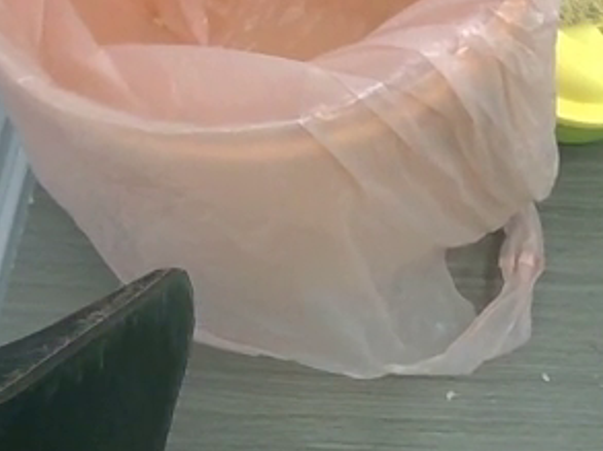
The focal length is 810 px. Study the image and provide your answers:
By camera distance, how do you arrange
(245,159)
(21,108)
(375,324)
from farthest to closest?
(375,324)
(21,108)
(245,159)

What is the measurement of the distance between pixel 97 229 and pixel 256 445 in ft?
0.611

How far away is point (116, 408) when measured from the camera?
120 mm

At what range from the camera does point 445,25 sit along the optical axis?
10.74 inches

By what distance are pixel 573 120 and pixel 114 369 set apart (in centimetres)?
38.9

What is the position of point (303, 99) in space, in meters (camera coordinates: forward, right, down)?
(0.265, 0.001, -0.041)

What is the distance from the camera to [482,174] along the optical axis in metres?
0.330

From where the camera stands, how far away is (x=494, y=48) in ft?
0.891

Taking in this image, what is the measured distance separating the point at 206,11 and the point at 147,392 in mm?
365

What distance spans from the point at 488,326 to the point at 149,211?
20.0 centimetres

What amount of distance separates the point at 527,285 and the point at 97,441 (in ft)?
1.217

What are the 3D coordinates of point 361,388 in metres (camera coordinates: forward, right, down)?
(0.481, 0.036, 0.096)

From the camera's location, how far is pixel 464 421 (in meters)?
0.467

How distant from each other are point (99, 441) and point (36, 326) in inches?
16.66

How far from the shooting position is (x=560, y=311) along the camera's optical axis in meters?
0.485

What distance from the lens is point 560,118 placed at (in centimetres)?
45.5

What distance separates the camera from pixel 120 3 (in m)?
0.454

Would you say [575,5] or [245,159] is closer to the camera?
[245,159]

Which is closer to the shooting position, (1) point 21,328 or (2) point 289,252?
(2) point 289,252

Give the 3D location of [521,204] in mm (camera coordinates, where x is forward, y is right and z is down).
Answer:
(380, 107, -10)

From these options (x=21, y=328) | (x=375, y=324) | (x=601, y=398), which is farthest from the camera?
(x=21, y=328)

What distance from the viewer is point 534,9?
272mm
